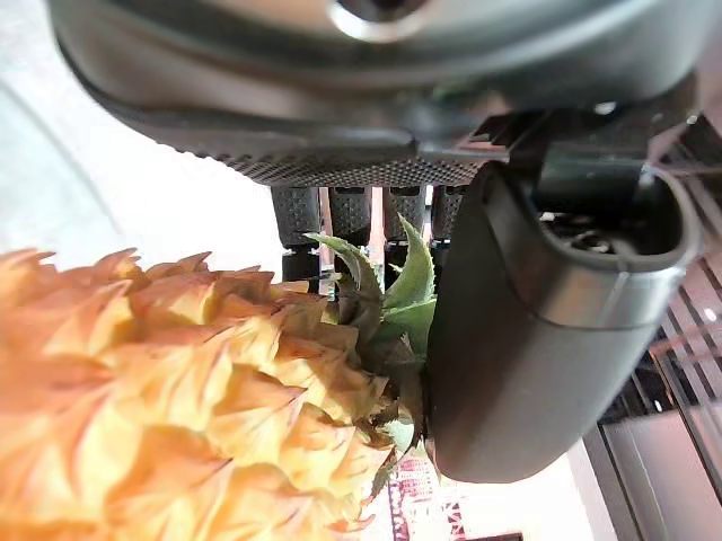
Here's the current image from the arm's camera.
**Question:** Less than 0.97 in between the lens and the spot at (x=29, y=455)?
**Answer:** nope

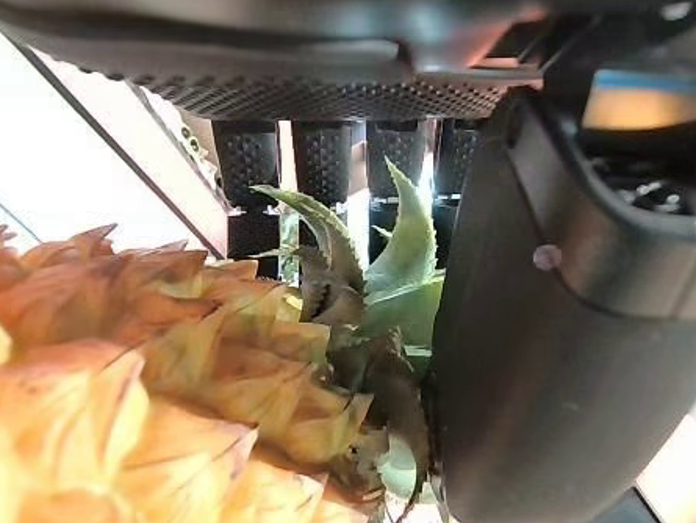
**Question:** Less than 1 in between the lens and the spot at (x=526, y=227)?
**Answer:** nope

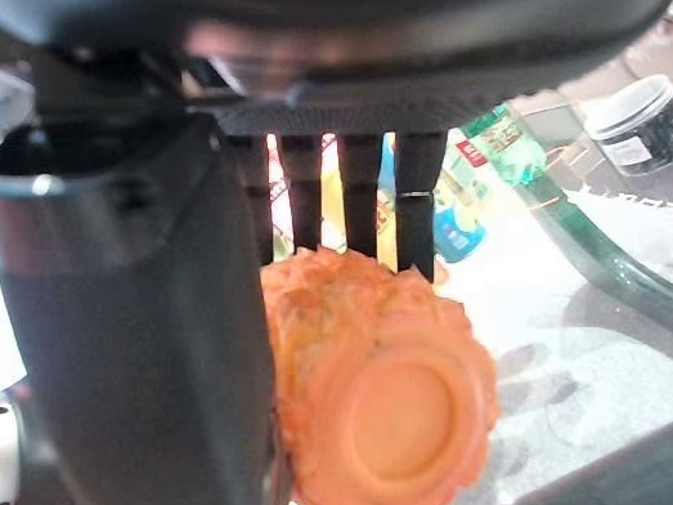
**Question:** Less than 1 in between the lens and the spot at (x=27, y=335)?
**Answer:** nope

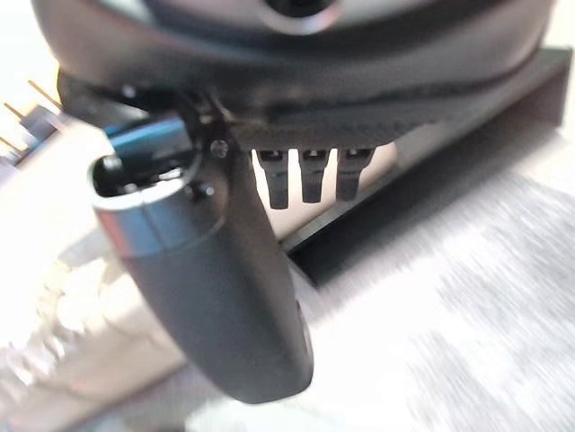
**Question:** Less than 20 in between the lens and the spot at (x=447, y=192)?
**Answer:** nope

